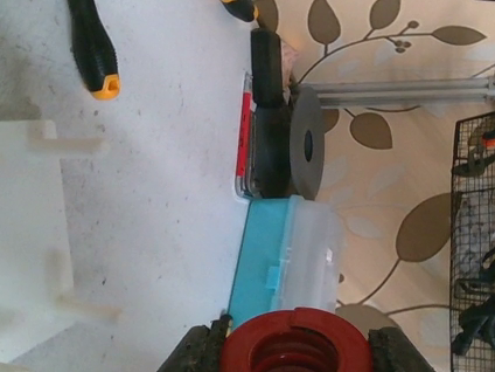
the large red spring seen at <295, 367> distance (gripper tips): 0.3 cm.
